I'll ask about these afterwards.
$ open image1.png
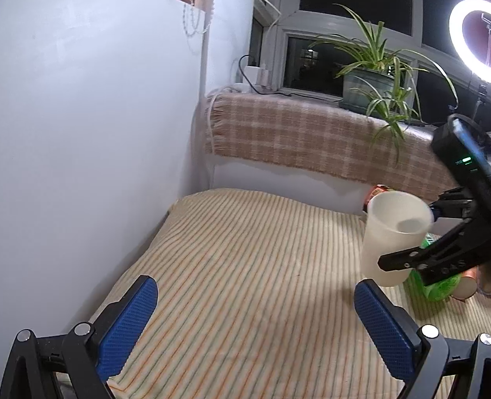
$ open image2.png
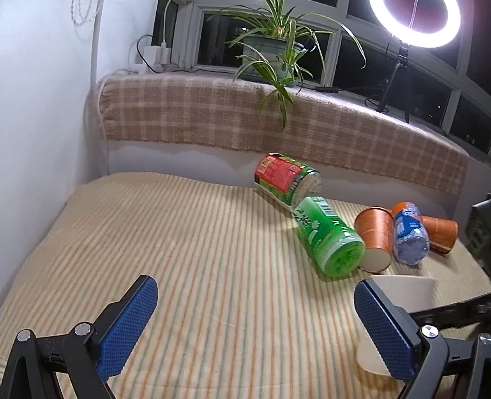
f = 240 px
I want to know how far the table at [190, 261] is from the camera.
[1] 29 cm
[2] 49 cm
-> [1] 29 cm
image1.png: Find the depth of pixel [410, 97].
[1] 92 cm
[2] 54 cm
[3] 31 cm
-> [1] 92 cm
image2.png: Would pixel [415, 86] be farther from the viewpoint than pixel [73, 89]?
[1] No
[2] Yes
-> [2] Yes
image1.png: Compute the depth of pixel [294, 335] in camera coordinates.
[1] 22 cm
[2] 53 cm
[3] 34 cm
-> [1] 22 cm
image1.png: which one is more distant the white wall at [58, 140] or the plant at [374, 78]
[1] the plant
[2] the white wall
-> [1] the plant
